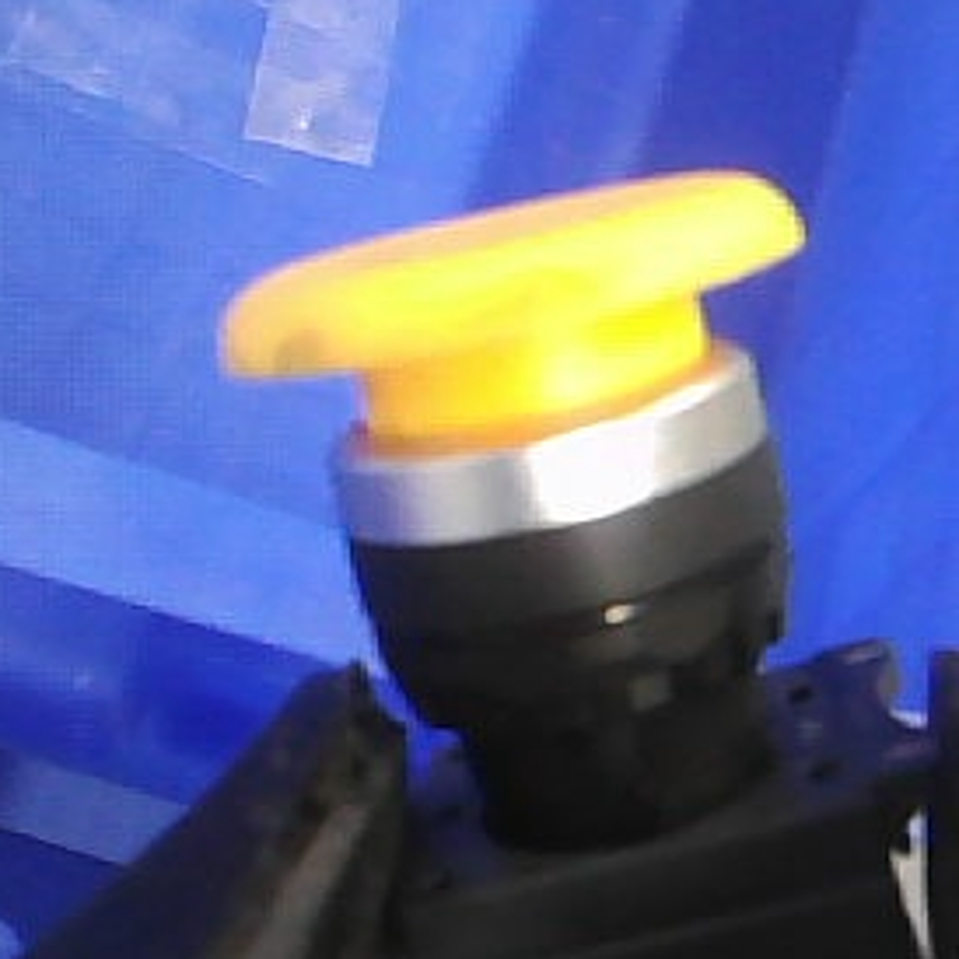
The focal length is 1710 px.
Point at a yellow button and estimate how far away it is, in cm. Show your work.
Location: (509, 327)
Endpoints: (315, 374), (787, 256)
Span in pixels = √((787 - 315)² + (374 - 256)²) = 487 px
True span ≈ 3.0 cm
Distance = focal length · true span / span in pixels = 1710 · 3.0 / 487 = 10.5 cm
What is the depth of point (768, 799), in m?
0.107
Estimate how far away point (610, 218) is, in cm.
10.0
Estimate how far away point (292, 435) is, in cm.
36.9
